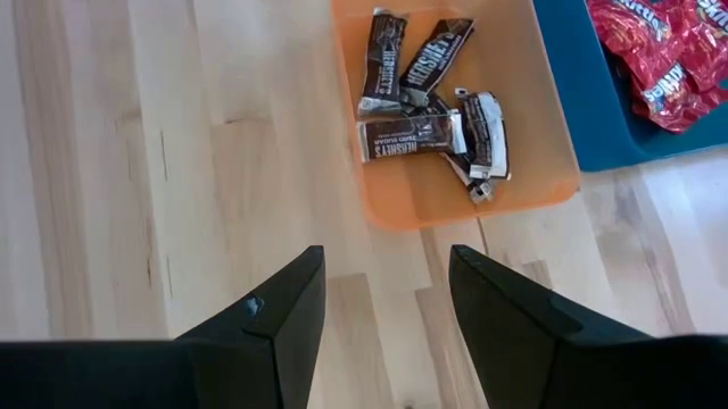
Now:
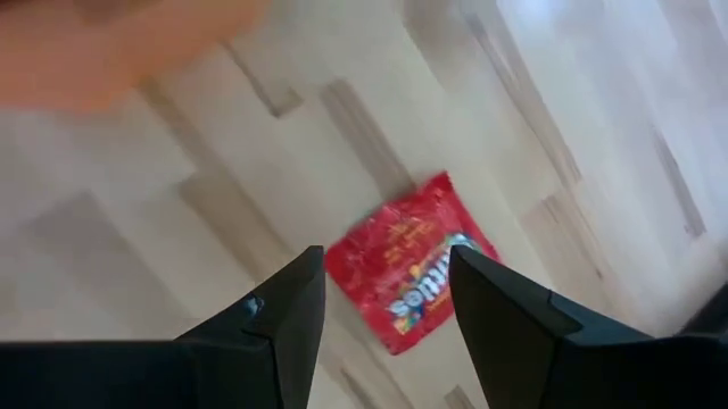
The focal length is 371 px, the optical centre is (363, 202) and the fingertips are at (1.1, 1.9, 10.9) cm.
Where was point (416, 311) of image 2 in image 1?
out of view
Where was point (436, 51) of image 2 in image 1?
[613, 262]
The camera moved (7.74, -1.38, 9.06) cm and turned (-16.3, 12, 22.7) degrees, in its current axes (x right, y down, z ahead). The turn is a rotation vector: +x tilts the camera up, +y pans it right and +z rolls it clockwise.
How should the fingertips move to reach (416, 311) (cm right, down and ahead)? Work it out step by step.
Same point in image 1: out of view, so can't triangulate
Depth ≈ 20.1 cm
Right of the camera = (x - centre x) · depth / focal length = (416 - 363) · 20.1 / 371 = 2.9 cm
Down from the camera = (y - centre y) · depth / focal length = (311 - 202) · 20.1 / 371 = 5.9 cm
Offset = (right, down, depth) - fingertips = (2.9, 5.9, 20.1) - (1.1, 1.9, 10.9) = (1.8, 4.0, 9.2) cm
Between the fingers? no
